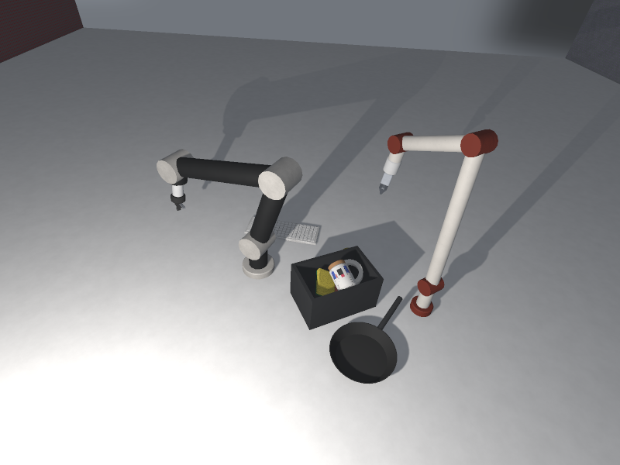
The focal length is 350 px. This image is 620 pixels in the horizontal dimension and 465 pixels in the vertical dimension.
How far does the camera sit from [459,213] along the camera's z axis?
1114mm

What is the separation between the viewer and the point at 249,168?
122.5cm

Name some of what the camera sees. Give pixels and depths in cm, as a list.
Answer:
- pan (365, 349): 128.0 cm
- sponge (324, 283): 134.5 cm
- jar (341, 274): 129.3 cm
- keyboard (292, 232): 174.0 cm

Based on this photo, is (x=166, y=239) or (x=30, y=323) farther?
(x=166, y=239)

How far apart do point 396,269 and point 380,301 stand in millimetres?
216

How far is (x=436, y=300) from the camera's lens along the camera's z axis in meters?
1.484

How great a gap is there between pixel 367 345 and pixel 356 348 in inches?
1.75

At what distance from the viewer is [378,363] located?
1241 millimetres

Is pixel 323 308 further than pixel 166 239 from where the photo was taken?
No

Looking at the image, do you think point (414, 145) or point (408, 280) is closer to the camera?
point (414, 145)

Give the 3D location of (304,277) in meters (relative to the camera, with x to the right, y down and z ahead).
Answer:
(-0.024, 0.185, 1.426)

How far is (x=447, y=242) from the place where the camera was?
1.188m

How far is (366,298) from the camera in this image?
53.75 inches

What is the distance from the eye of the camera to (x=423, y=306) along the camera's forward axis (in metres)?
1.395

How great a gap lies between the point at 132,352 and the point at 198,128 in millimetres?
1841

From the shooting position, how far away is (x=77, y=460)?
970 mm

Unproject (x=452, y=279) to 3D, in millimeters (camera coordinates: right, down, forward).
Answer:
(645, 213, 1583)

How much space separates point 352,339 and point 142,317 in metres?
0.801
